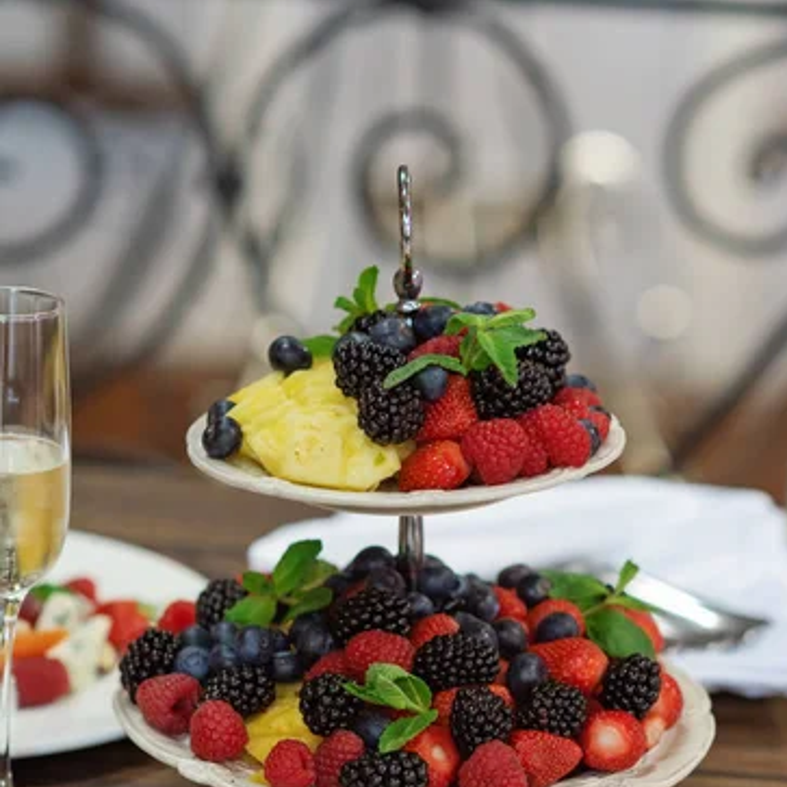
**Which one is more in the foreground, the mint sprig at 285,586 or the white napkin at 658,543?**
the mint sprig

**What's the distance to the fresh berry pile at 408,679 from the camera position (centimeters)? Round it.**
117 cm

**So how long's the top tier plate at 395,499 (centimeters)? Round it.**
18 cm

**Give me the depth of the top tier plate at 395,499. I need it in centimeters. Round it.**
115 cm

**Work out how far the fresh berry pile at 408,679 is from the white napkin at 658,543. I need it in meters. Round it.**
0.44 m

